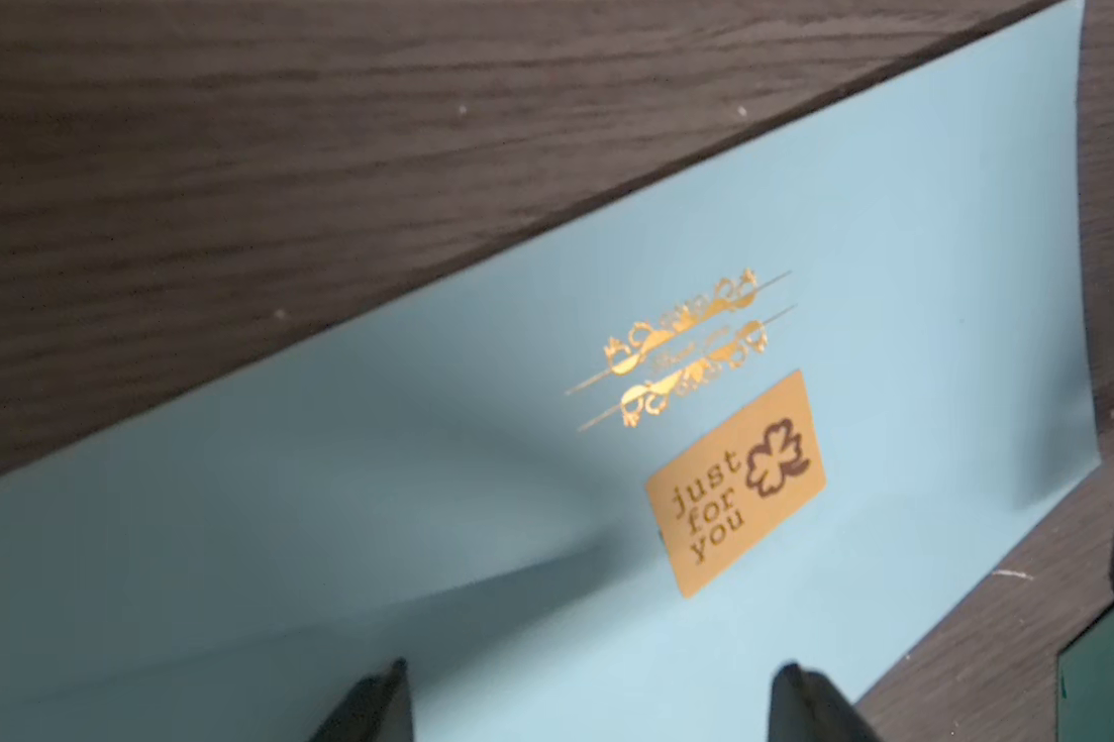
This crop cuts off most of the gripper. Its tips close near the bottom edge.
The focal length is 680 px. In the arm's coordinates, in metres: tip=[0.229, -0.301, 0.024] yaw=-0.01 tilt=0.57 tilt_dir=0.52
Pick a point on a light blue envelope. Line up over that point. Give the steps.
Light blue envelope: pixel (51, 668)
Spot straight below the gripper: (536, 668)
Gap right in the picture: about -0.059 m
Gap up in the picture: about 0.020 m
Picture right, in the arm's axes = (cos(yaw), sin(yaw)) = (cos(-0.01), sin(-0.01)) = (1.000, -0.010)
Picture up, in the arm's axes = (-sin(yaw), cos(yaw)) = (0.010, 1.000)
Move = gap right * picture right + gap up * picture up = -0.059 * (1.000, -0.010) + 0.020 * (0.010, 1.000) = (-0.059, 0.021) m
Target = tip + move = (0.229, -0.301) + (-0.059, 0.021) = (0.170, -0.280) m
Distance to move = sqrt((-0.059)^2 + 0.021^2) = 0.063 m
Lined up before the move (within 0.02 m)? 0.063 >= 0.02, so no
